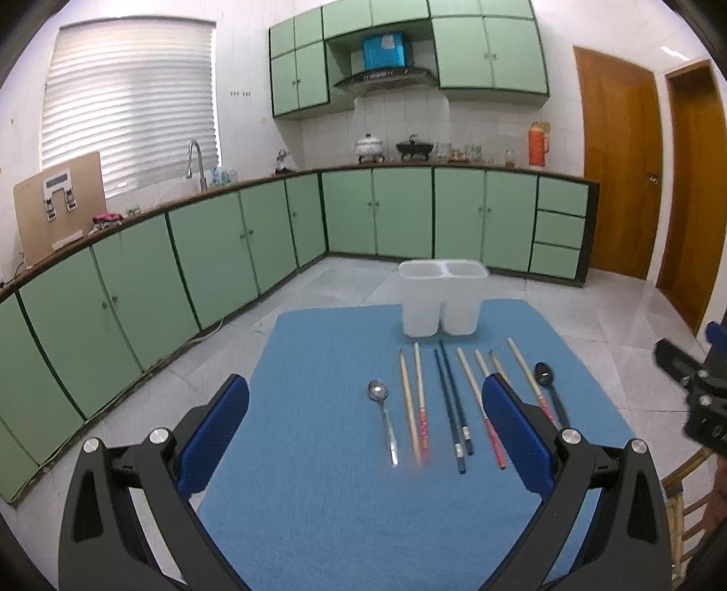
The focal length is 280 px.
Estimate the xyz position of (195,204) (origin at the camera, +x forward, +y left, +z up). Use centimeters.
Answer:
(125.4, 88.5, 48.2)

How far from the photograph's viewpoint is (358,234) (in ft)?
7.557

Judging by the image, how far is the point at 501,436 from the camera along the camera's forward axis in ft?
0.286

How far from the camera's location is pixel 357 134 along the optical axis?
7.957ft

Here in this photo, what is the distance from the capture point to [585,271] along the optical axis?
1.566m

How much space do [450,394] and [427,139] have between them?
2.390 m

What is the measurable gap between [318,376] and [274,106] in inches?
105.72

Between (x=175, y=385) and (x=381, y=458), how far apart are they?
1249mm

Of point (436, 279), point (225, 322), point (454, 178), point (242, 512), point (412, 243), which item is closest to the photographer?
point (242, 512)

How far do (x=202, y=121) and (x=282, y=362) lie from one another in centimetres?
212.8

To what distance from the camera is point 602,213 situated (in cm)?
172.1

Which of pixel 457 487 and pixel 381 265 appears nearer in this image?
pixel 457 487

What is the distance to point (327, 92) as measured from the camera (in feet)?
6.272

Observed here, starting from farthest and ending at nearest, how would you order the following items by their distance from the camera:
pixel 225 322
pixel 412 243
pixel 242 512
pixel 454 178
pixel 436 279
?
pixel 412 243
pixel 454 178
pixel 225 322
pixel 436 279
pixel 242 512

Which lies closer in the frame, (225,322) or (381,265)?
(225,322)

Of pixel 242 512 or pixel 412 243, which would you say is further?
pixel 412 243

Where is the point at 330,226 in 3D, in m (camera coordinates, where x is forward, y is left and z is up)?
(2.388, 0.284, 0.593)

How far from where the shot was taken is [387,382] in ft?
1.369

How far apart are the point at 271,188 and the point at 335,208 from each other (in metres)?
0.664

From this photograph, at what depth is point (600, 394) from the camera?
1.036 ft

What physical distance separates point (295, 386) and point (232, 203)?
1416 millimetres

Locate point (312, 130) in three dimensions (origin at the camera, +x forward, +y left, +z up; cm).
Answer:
(259.3, 54.3, 173.5)

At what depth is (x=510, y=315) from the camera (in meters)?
0.551
